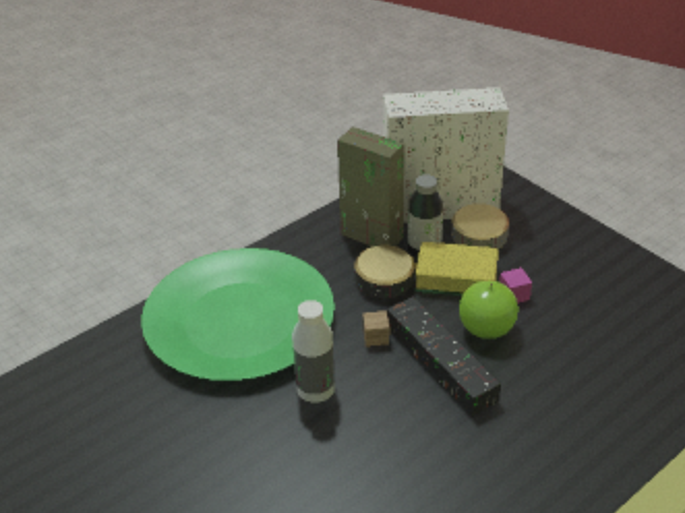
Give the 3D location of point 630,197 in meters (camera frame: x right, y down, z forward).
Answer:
(0.862, -0.177, 2.851)

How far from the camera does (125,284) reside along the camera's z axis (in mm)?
2621

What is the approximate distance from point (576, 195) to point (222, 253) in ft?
5.578

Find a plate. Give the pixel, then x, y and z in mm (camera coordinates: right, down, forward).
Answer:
(232, 313), at (-150, 79, 1348)

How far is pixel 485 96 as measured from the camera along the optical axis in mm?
1408

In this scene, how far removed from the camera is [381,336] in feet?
4.220

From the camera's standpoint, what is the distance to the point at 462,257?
4.512 feet

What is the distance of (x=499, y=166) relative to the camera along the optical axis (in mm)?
1442

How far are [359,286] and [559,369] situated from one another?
1.008 feet

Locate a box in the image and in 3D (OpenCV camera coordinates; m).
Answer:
(443,356), at (0.130, 0.128, 1.229)

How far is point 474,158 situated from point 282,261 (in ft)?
1.058

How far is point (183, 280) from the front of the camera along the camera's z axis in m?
1.386

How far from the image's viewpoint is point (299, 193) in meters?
2.910

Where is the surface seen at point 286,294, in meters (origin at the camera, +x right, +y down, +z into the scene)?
(-0.078, 0.054, 1.372)

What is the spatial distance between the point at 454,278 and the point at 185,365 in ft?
1.263

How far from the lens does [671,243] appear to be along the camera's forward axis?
2.685m

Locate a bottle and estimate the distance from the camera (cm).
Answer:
[425,214], 137.8 cm
